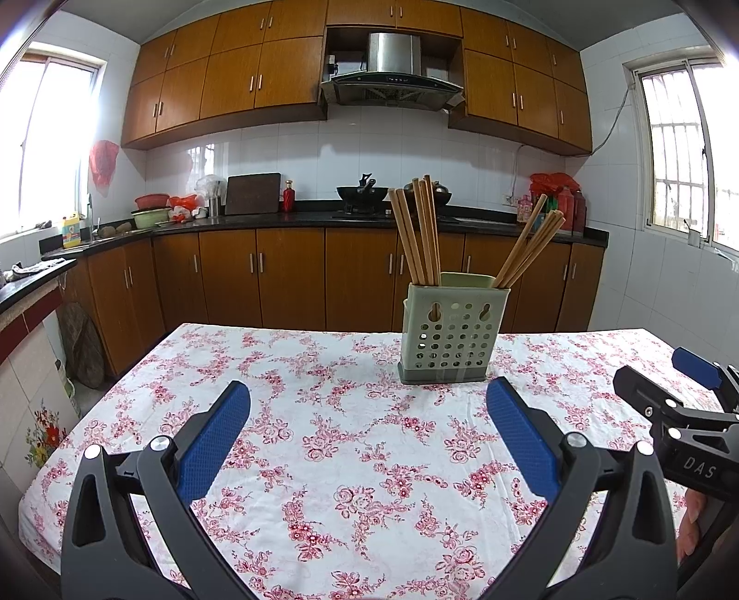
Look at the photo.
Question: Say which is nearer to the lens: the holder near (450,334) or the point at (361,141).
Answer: The holder near (450,334).

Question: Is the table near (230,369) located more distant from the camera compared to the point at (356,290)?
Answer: No.

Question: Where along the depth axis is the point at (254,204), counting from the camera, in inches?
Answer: 72.0in.

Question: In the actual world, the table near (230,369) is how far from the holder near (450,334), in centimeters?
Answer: 31.6cm.

